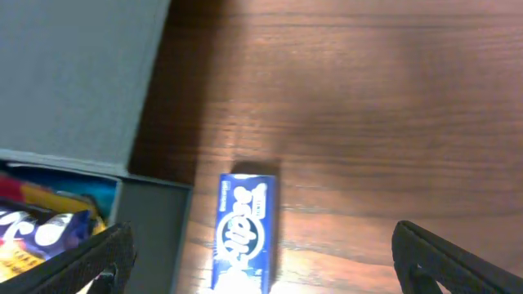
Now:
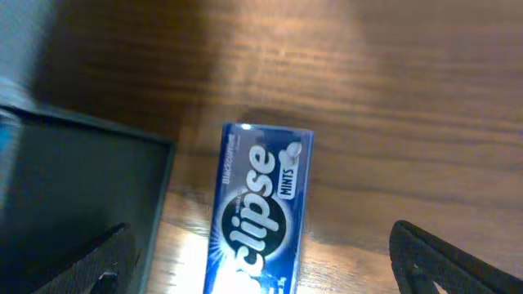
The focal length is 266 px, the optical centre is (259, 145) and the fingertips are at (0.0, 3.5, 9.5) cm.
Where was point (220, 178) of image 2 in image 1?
[218, 208]
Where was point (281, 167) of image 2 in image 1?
[254, 199]
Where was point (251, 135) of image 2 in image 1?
[236, 180]
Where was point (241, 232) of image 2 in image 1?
[232, 241]
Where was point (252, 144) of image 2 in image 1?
[237, 185]
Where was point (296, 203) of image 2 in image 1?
[266, 220]
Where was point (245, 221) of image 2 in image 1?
[234, 234]
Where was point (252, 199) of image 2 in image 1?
[239, 220]
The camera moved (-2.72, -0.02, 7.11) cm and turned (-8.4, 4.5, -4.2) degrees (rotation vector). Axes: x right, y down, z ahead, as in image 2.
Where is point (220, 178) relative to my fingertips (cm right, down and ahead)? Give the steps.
In image 1: (218, 208)
Lens distortion: small
Corrected for the turn = (218, 208) rotated by (8.4, -4.5, 4.2) degrees = (194, 165)
Disparity in x = 194 - 220 = -26 px
Pixels from centre = 194 - 259 = -65 px
Depth = (focal length * move right - pixels from centre * move ahead) / disparity = (266 * (-2.72) - (-65) * 7.11) / (-26) = (-723.52 - (-462.15)) / (-26) = -261.37 / (-26) = 10.1 cm
Right of the camera = (x - centre x) * depth / focal length = (220 - 259) * 10.1 / 266 = -1.5 cm
Down from the camera = (y - centre y) * depth / focal length = (178 - 145) * 10.1 / 266 = 1.3 cm
From the fingertips = (right, down, depth) - fingertips = (-1.5, 1.3, 10.1) - (0.0, 3.5, 9.5) = (-1.5, -2.2, 0.6) cm
Between the fingers? maybe
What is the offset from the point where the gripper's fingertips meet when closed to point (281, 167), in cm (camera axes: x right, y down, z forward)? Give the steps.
In image 1: (254, 199)
Lens distortion: small
Corrected for the turn = (254, 199) rotated by (8.4, -4.5, 4.2) degrees = (231, 158)
Disparity in x = 231 - 281 = -50 px
Pixels from centre = 231 - 259 = -28 px
Depth = (focal length * move right - pixels from centre * move ahead) / disparity = (266 * (-2.72) - (-28) * 7.11) / (-50) = (-723.52 - (-199.08)) / (-50) = -524.44 / (-50) = 10.5 cm
Right of the camera = (x - centre x) * depth / focal length = (281 - 259) * 10.5 / 266 = 0.9 cm
Down from the camera = (y - centre y) * depth / focal length = (167 - 145) * 10.5 / 266 = 0.9 cm
From the fingertips = (right, down, depth) - fingertips = (0.9, 0.9, 10.5) - (0.0, 3.5, 9.5) = (0.9, -2.6, 1.0) cm
Between the fingers? no
